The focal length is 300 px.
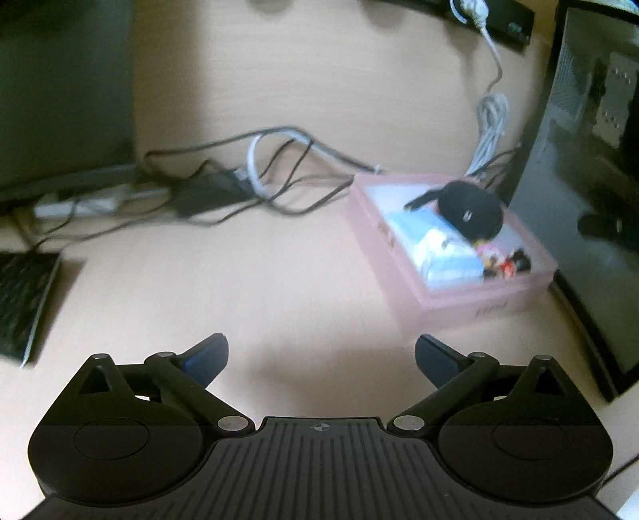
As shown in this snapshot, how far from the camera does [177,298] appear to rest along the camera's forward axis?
264mm

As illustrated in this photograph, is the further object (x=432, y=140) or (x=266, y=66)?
(x=432, y=140)

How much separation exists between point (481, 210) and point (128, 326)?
39.2 cm

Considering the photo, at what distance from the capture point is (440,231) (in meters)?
0.282

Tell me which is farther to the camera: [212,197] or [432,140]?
[432,140]

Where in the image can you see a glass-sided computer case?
[579, 200]

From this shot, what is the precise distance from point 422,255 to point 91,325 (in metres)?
0.334

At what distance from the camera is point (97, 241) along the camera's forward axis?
305 mm

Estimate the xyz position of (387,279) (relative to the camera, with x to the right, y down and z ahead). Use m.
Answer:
(0.066, 0.017, 0.287)

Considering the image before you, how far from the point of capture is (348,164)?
39.0cm

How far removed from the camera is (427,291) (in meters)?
0.223

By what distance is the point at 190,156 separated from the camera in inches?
15.04

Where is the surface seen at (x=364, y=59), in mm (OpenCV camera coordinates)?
(59, -268, 327)

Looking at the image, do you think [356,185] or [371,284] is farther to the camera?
[356,185]

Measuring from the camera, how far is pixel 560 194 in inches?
11.85

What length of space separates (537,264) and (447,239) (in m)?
0.135

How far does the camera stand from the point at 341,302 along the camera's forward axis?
0.285 m

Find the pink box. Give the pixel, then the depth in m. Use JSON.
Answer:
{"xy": [515, 298], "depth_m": 0.263}

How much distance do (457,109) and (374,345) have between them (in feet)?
1.223
